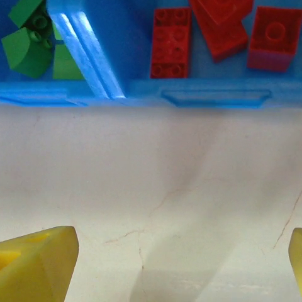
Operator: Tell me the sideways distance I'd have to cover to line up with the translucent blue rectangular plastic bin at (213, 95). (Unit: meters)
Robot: right by 0.021 m
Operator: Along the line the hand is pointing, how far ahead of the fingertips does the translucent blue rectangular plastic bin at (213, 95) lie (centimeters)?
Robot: about 10.4 cm
